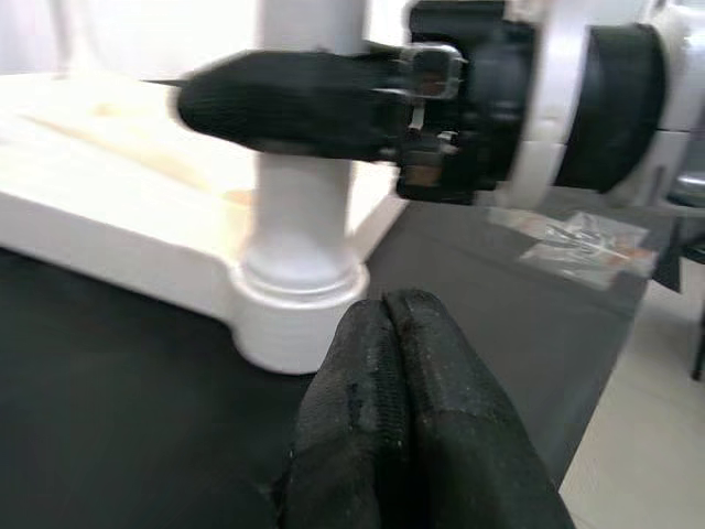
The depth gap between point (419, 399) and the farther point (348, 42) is 7.9 cm.
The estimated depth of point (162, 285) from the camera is 24.8 cm.
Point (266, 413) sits 19.0 cm from the camera.
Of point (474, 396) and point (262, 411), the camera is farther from point (262, 411).
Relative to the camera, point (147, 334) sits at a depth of 22.7 cm.
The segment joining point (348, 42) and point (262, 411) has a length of 14.8 cm.
